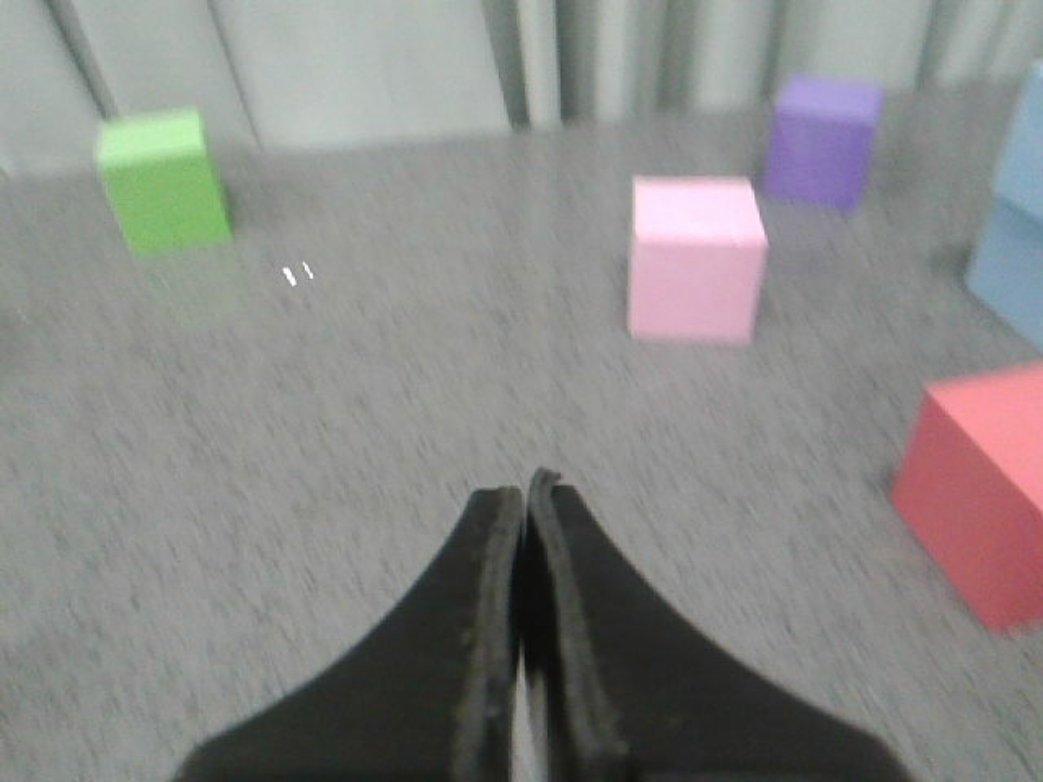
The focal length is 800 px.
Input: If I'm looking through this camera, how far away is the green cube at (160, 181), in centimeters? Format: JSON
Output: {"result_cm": 48.5}
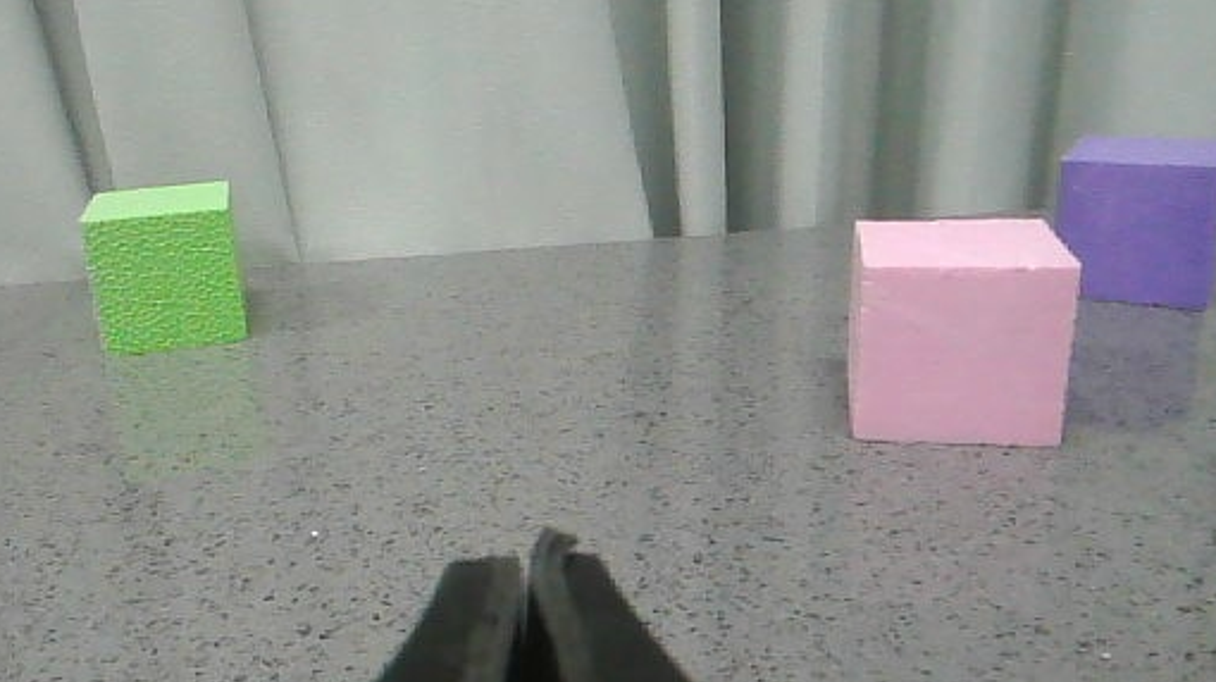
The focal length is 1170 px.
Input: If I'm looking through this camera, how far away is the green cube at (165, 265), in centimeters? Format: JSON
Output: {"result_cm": 49.9}
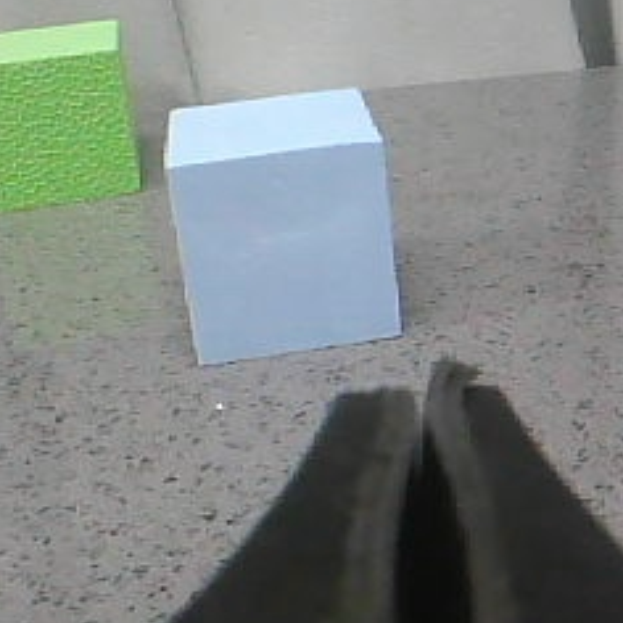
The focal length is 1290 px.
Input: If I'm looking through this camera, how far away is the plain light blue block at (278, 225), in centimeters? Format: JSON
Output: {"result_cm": 36.1}
